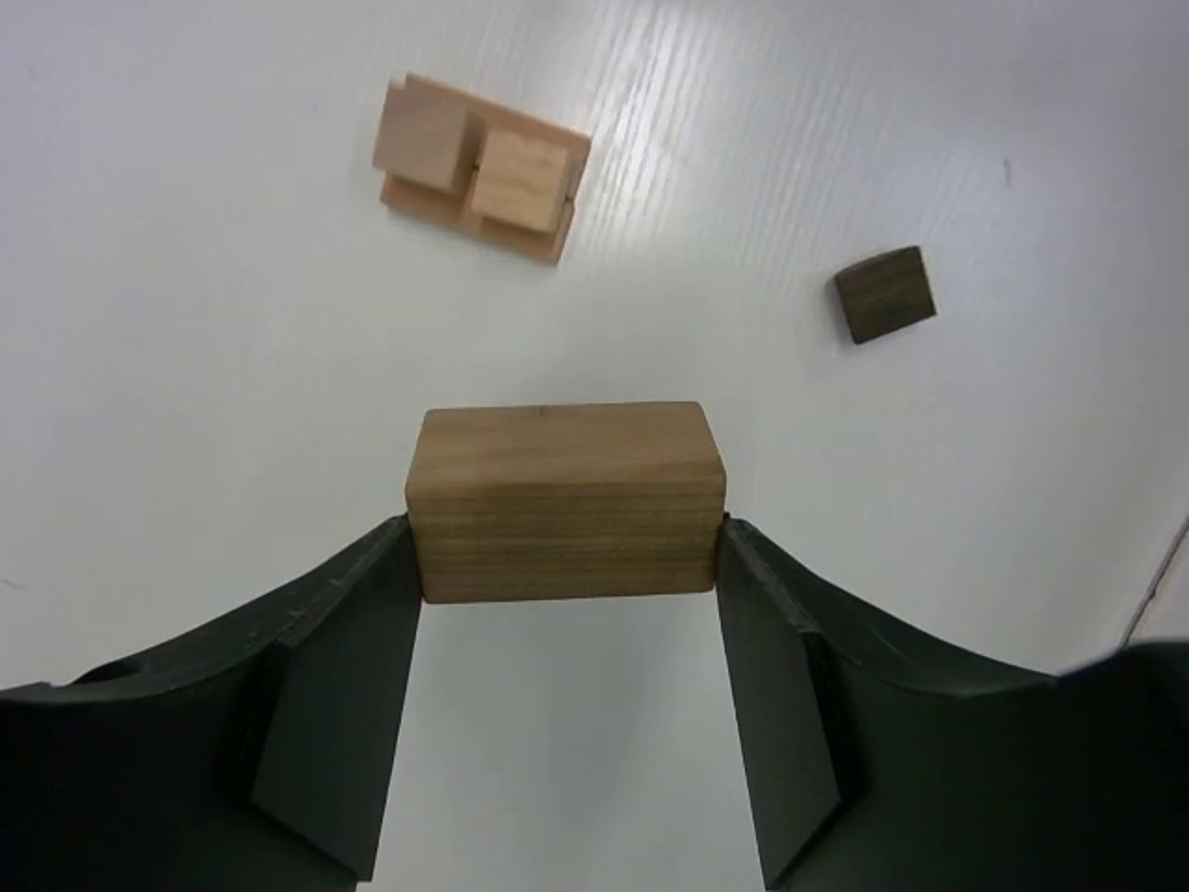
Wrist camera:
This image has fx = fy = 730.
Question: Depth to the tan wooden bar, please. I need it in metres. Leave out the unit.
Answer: 0.14

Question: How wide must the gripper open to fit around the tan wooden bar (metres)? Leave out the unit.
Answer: 0.04

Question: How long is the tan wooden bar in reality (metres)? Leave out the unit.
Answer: 0.06

